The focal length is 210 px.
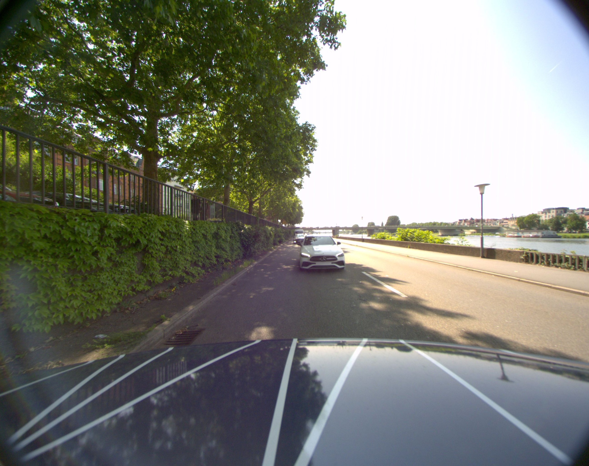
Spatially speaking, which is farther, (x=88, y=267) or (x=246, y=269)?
(x=246, y=269)

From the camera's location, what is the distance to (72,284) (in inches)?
123

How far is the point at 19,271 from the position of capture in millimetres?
2517

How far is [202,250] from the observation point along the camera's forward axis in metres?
6.96

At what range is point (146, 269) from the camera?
449 centimetres

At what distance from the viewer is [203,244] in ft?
23.4

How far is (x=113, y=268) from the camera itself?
3776 millimetres

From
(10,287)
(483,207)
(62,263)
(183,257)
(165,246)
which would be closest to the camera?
(10,287)

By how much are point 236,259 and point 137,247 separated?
21.1 feet

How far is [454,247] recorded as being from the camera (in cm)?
1312

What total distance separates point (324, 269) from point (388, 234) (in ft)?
75.5

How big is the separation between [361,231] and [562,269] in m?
23.9

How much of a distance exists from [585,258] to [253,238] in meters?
13.8

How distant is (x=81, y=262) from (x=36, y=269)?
469mm

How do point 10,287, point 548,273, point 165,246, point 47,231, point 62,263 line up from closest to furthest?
point 10,287 < point 47,231 < point 62,263 < point 165,246 < point 548,273

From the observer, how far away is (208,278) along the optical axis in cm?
731

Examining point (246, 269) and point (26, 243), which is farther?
point (246, 269)

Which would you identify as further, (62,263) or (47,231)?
(62,263)

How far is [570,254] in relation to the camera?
8401mm

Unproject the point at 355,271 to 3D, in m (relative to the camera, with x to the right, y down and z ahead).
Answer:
(2.45, 1.49, 8.45)

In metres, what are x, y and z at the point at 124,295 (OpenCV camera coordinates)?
(-3.34, 1.16, 4.03)

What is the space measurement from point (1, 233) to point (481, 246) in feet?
51.5

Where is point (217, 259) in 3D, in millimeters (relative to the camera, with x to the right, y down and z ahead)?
(-3157, 959, 8348)
